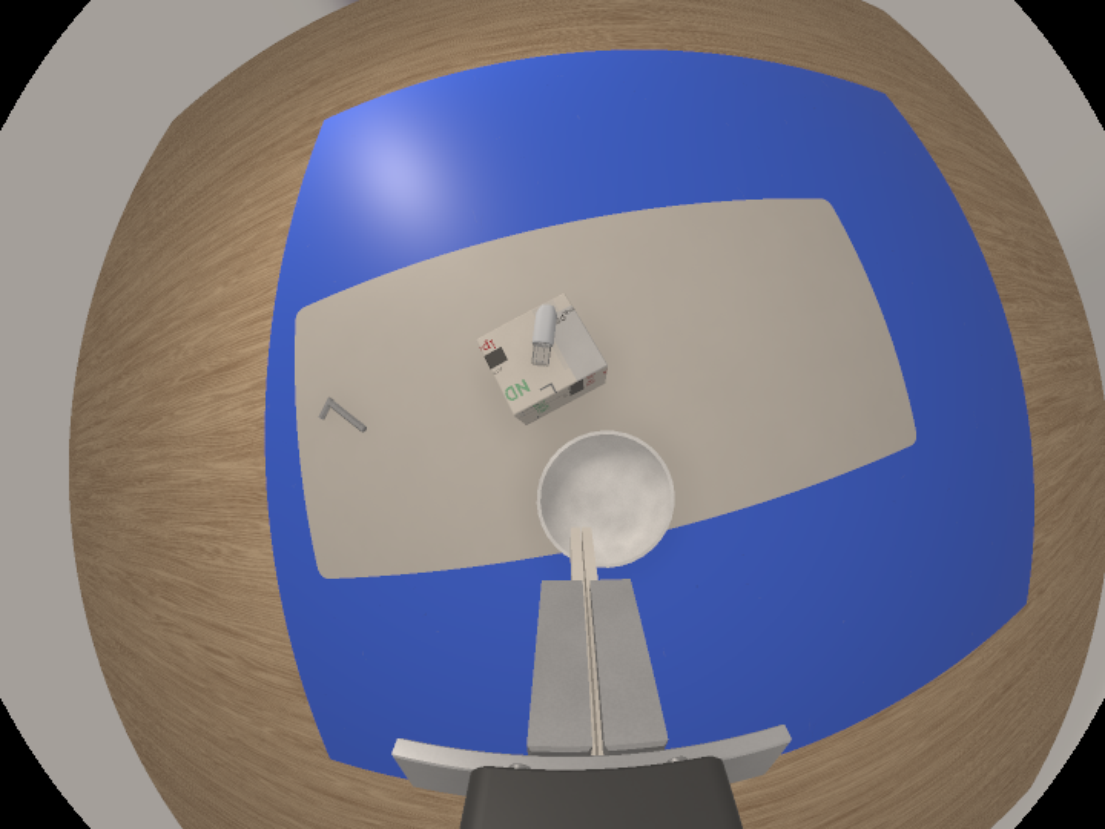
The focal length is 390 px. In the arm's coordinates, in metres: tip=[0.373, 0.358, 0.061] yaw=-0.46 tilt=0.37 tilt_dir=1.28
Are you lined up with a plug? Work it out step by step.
Plug: at (544, 335)
Spot straight below the gripper: (584, 511)
Error right in the picture ≈ -0.025 m
Error up in the picture ≈ 0.128 m
Picture right, in the arm's axes = (cos(yaw), sin(yaw)) = (cos(-0.46), sin(-0.46)) = (0.896, -0.444)
Picture up, in the arm's axes = (-sin(yaw), cos(yaw)) = (0.444, 0.896)
Move = error right · picture right + error up · picture up = -0.025 · (0.896, -0.444) + 0.128 · (0.444, 0.896) = (0.034, 0.126) m
Target = tip + move = (0.373, 0.358) + (0.034, 0.126) = (0.407, 0.484) m
Distance to move = √(0.034² + 0.126²) = 0.131 m
Lined up (within 0.02 m)? 0.131 ≥ 0.02, so no
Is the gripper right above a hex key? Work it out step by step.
Hex key: at (343, 413)
Spot straight below the gripper: (584, 511)
Error right in the picture ≈ -0.235 m
Error up in the picture ≈ 0.085 m
Picture right, in the arm's axes = (cos(yaw), sin(yaw)) = (cos(-0.46), sin(-0.46)) = (0.896, -0.444)
Picture up, in the arm's axes = (-sin(yaw), cos(yaw)) = (0.444, 0.896)
Move = error right · picture right + error up · picture up = -0.235 · (0.896, -0.444) + 0.085 · (0.444, 0.896) = (-0.173, 0.180) m
Target = tip + move = (0.373, 0.358) + (-0.173, 0.180) = (0.200, 0.538) m
Distance to move = √((-0.173)² + 0.180²) = 0.250 m
Lined up (within 0.02 m)? 0.250 ≥ 0.02, so no
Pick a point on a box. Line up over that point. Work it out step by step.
Box: at (539, 379)
Spot straight below the gripper: (584, 511)
Error right in the picture ≈ -0.030 m
Error up in the picture ≈ 0.099 m
Picture right, in the arm's axes = (cos(yaw), sin(yaw)) = (cos(-0.46), sin(-0.46)) = (0.896, -0.444)
Picture up, in the arm's axes = (-sin(yaw), cos(yaw)) = (0.444, 0.896)
Move = error right · picture right + error up · picture up = -0.030 · (0.896, -0.444) + 0.099 · (0.444, 0.896) = (0.017, 0.102) m
Target = tip + move = (0.373, 0.358) + (0.017, 0.102) = (0.390, 0.460) m
Distance to move = √(0.017² + 0.102²) = 0.103 m
Lined up before the move (within 0.02 m)? 0.103 ≥ 0.02, so no
